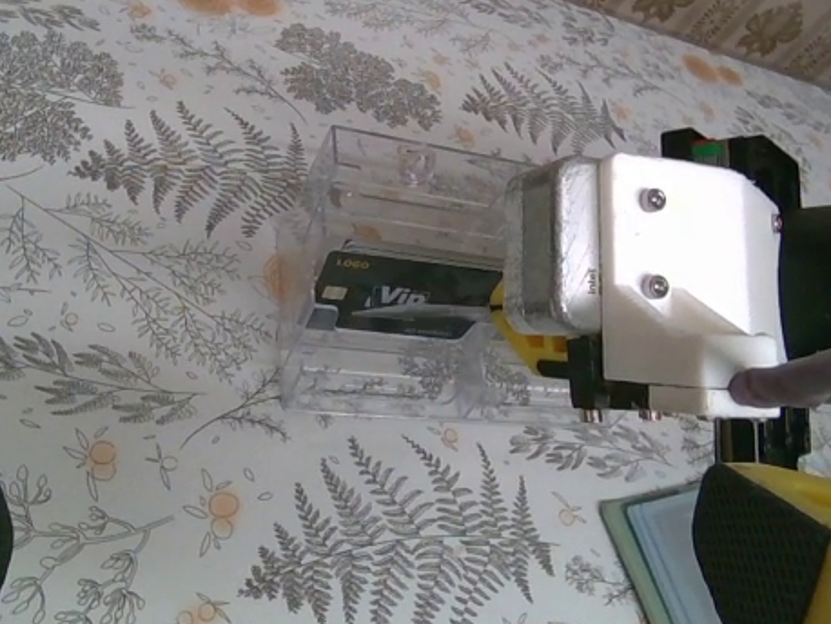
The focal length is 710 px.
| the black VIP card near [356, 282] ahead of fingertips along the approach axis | 0.220 meters |
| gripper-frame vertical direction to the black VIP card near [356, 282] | down |
